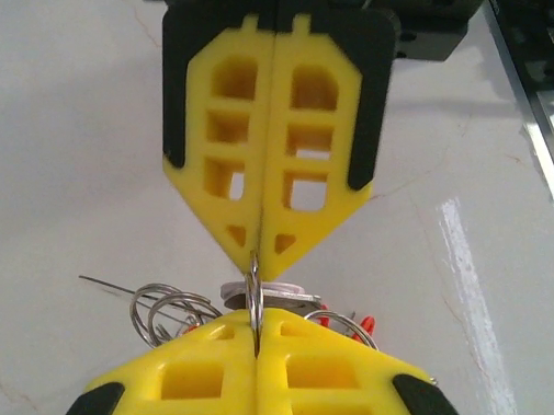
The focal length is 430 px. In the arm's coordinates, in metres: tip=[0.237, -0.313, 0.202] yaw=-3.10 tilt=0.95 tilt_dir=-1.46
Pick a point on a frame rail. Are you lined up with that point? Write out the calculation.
Frame rail: pixel (546, 140)
Going straight down, the gripper lands at: (290, 378)
Gap right in the image ≈ 0.194 m
Gap up in the image ≈ 0.153 m
Image right, in the arm's axes = (cos(yaw), sin(yaw)) = (cos(-3.10), sin(-3.10)) = (-0.999, -0.042)
Image up, in the arm's axes = (-sin(yaw), cos(yaw)) = (0.042, -0.999)
Move = gap right * image right + gap up * image up = 0.194 * (-0.999, -0.042) + 0.153 * (0.042, -0.999) = (-0.187, -0.161) m
New position = tip + move = (0.237, -0.313) + (-0.187, -0.161) = (0.050, -0.474) m
Distance to move = sqrt((-0.187)^2 + (-0.161)^2) = 0.247 m
Lined up (within 0.02 m)? 0.247 >= 0.02, so no
